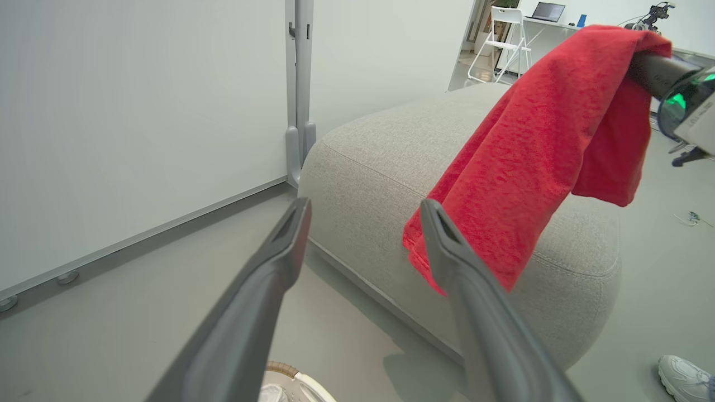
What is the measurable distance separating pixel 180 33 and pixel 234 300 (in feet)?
1.98

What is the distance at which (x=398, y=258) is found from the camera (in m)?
0.43

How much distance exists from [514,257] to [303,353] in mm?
432

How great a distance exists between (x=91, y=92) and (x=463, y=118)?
2.327ft

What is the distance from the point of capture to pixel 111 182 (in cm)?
50.6

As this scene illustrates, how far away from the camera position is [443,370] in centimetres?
51.2

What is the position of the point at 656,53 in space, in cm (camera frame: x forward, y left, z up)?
(17.3, -20.6, 9.5)

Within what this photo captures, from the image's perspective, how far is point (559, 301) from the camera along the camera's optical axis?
32.4 cm

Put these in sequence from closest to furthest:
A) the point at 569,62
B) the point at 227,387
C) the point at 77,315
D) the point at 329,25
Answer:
1. the point at 227,387
2. the point at 569,62
3. the point at 77,315
4. the point at 329,25

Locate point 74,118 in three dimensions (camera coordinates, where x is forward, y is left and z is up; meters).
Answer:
(0.422, 0.464, 0.120)

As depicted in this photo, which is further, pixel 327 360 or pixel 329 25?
pixel 329 25

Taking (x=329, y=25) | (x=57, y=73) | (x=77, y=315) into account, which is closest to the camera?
(x=57, y=73)

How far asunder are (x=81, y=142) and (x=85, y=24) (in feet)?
0.62

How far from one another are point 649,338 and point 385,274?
67.9cm

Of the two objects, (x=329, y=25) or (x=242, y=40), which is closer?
(x=242, y=40)

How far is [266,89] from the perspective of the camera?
0.67 m

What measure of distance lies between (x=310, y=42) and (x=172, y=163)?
449 mm

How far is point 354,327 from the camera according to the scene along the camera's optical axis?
558 millimetres

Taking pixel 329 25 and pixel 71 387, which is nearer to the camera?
pixel 71 387

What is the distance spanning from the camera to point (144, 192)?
1.836 feet

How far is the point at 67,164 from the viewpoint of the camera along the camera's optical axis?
1.446ft

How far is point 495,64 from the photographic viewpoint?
3539mm

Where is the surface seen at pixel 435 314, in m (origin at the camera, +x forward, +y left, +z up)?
(0.429, -0.126, -0.194)
